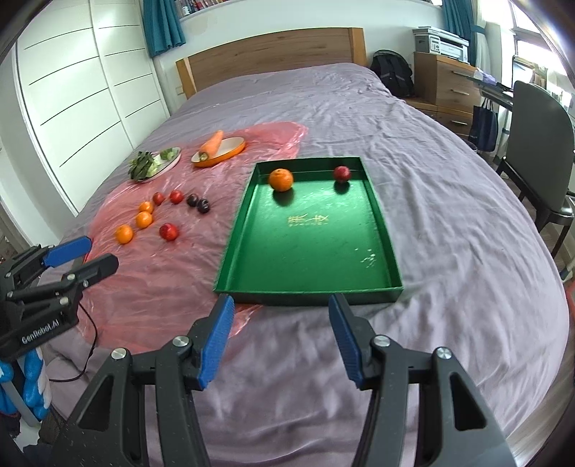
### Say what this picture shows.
A robot's black grippers reach over a bed covered in a grey sheet, with small round items and a shallow container laid out on it.

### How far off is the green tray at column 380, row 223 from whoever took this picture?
Approximately 0.298 metres

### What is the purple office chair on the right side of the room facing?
The chair is dark grey, not purple.

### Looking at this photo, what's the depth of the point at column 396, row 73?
Approximately 1.134 metres

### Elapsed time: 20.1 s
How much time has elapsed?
20.1 s

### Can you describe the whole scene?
This is a bedroom with a large bed, white wardrobe doors on the left, and a chair and wooden drawers on the right. Toy-like fruits and vegetables are spread over the bed, some on dishes and some loose. Black robot grippers come in from the bottom and left of the view.

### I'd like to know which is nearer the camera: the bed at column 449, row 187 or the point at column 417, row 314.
The point at column 417, row 314

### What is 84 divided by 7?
84 divided by 7 is 12.

